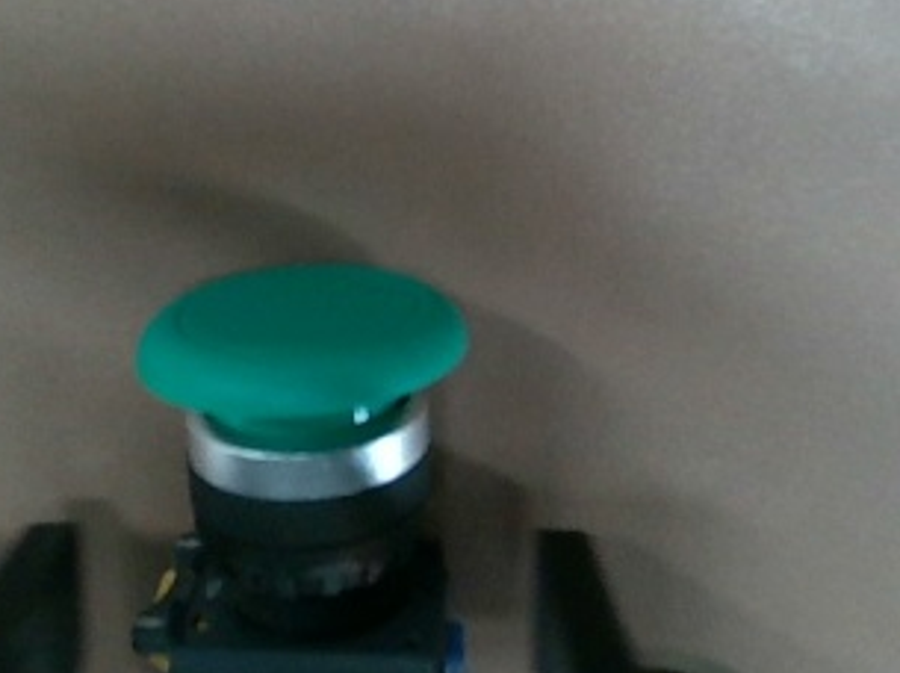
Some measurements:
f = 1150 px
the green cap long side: 36mm
